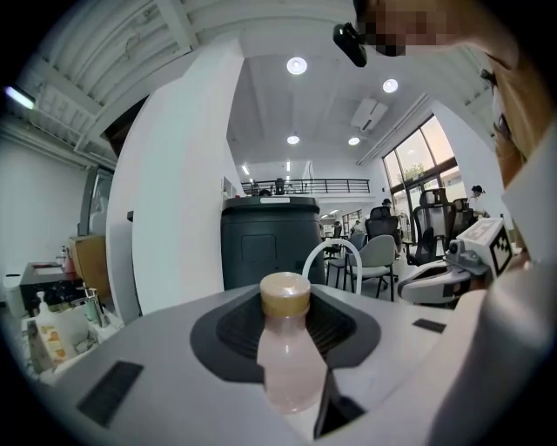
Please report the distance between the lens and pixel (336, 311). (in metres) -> 0.07 metres
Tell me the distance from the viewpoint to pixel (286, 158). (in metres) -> 5.82 metres
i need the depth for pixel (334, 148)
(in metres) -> 5.35 metres
